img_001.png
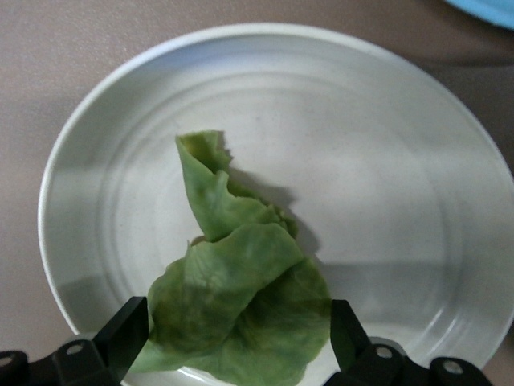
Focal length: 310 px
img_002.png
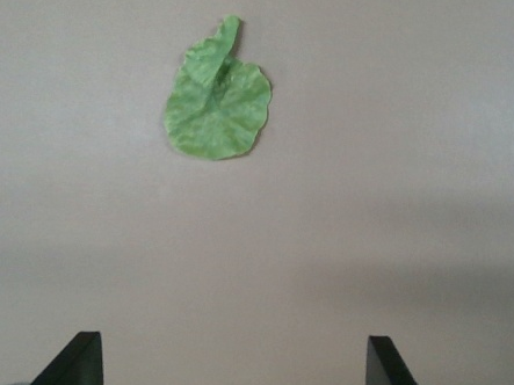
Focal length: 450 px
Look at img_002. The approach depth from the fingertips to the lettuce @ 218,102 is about three hundred eleven millimetres.
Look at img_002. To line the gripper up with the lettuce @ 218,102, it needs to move thirty-six millimetres left.
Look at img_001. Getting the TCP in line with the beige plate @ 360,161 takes fifty-one millimetres right and eighty millimetres up.
